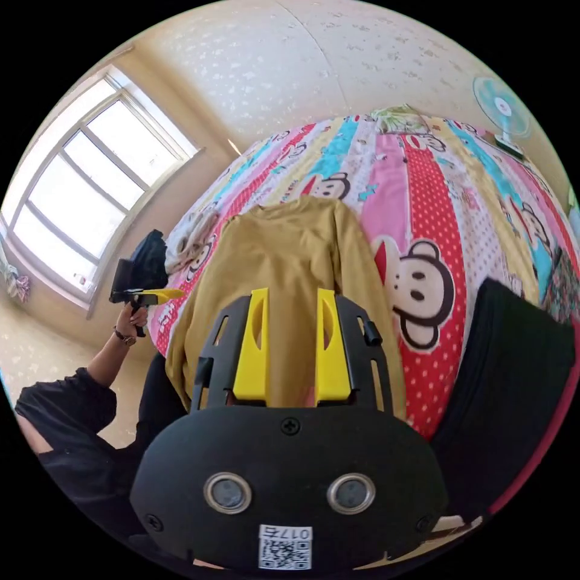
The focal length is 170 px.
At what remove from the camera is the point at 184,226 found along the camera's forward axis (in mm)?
652

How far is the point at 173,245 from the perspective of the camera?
0.609 metres

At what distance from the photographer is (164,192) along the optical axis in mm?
1054

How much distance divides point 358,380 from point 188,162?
1.885 meters

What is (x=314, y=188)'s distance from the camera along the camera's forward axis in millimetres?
439

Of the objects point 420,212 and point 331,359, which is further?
point 420,212

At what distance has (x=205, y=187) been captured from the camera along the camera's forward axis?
1292 millimetres

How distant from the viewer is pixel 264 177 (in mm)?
627

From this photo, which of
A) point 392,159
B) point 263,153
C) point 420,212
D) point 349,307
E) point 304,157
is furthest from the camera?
point 263,153

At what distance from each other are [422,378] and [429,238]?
0.238 m

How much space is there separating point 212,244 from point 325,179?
0.436 meters

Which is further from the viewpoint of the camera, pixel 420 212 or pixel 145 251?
pixel 145 251

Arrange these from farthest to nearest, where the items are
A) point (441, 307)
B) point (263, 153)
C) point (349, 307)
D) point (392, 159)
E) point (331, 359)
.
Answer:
1. point (263, 153)
2. point (392, 159)
3. point (441, 307)
4. point (349, 307)
5. point (331, 359)

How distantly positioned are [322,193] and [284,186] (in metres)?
0.167

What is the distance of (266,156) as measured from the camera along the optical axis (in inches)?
32.34

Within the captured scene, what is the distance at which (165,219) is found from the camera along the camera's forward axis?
3.731 ft

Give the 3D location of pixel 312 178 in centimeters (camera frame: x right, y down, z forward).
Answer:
(7.4, -37.6, 46.7)

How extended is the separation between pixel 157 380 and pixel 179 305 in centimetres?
25.9

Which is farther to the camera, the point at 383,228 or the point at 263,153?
the point at 263,153

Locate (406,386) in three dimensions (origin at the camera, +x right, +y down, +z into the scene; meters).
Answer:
(0.150, 0.116, 0.167)

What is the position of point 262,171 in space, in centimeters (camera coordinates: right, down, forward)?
(-13.1, -59.6, 68.5)

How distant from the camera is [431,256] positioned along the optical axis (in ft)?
0.730

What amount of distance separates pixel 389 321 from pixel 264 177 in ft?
2.383
